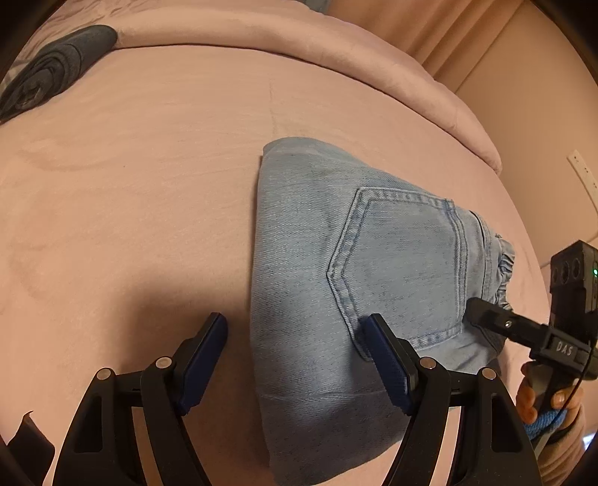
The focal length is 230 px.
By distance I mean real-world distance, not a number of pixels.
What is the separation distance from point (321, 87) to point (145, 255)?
340 mm

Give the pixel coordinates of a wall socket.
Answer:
(583, 176)

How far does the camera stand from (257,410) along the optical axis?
0.313ft

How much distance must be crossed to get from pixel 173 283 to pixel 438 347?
181 mm

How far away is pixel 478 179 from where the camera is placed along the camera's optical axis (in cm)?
42.0

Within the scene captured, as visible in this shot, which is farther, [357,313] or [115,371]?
[357,313]

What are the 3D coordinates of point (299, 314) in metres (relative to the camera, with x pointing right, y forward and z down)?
(0.001, 0.113, 0.028)

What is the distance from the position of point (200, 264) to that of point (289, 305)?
5.2 cm

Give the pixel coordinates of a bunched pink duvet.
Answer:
(336, 56)

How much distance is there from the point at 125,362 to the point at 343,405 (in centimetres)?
10.9

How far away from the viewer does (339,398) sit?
9.9cm

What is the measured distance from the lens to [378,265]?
0.140 metres

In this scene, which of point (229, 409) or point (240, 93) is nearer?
point (229, 409)

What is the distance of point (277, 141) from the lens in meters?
0.173

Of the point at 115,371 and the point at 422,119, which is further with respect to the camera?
the point at 422,119

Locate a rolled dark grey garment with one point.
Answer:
(56, 71)

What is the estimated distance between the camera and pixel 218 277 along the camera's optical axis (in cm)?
11.8

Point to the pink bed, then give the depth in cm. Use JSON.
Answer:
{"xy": [131, 187], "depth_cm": 11.9}

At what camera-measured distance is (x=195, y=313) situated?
10.5 centimetres

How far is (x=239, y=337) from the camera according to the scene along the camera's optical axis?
109 mm

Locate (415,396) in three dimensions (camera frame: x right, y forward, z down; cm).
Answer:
(3.9, 6.0, 4.7)
